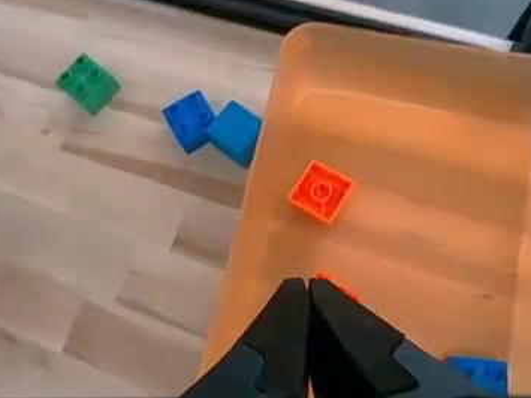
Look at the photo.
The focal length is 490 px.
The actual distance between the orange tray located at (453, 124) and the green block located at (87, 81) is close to 26.8 cm.
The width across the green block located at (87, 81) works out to 3.6 cm.
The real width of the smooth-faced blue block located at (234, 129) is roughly 3.3 cm.
